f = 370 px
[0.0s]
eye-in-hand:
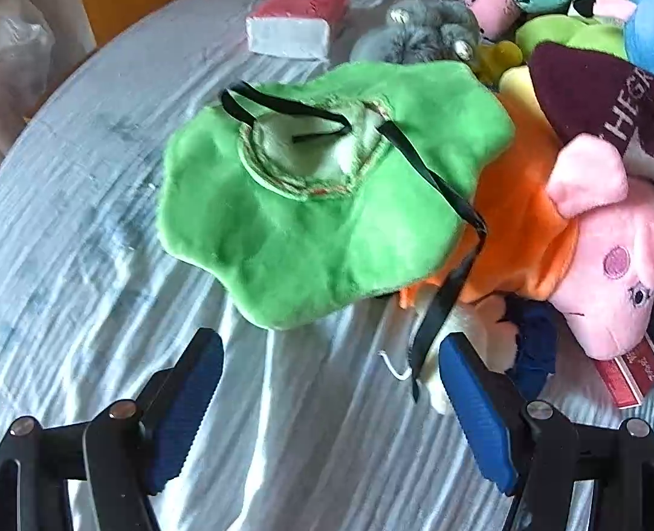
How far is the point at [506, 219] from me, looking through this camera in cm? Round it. Roughly 17 cm.
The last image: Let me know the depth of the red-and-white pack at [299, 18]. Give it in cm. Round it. Roughly 30 cm.
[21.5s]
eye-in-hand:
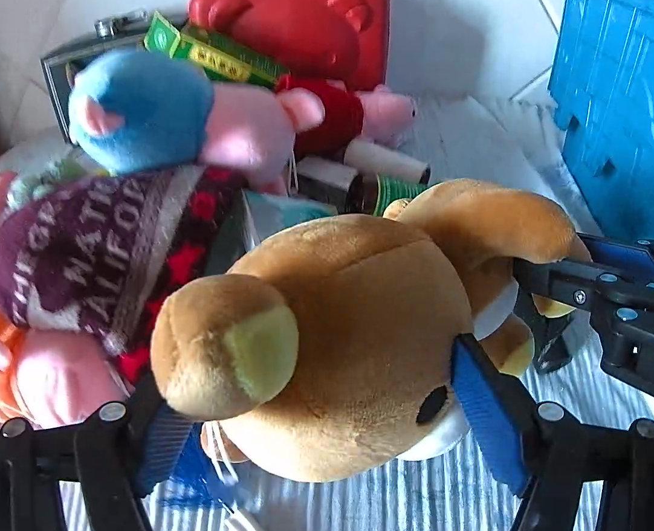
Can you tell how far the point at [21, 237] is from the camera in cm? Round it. Roughly 18 cm.
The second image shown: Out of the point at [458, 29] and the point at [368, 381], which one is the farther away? The point at [458, 29].
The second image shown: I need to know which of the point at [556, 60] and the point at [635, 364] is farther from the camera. The point at [556, 60].
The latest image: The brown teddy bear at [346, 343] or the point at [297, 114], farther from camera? The point at [297, 114].
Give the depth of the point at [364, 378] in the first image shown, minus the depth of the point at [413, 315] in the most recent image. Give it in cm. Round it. 10 cm.
